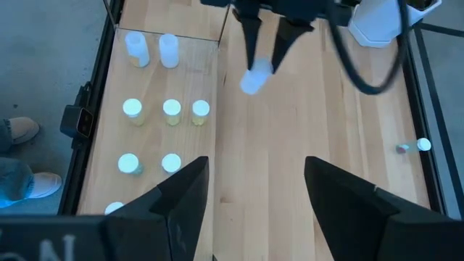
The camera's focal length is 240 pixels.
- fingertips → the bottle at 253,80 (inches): 9.8
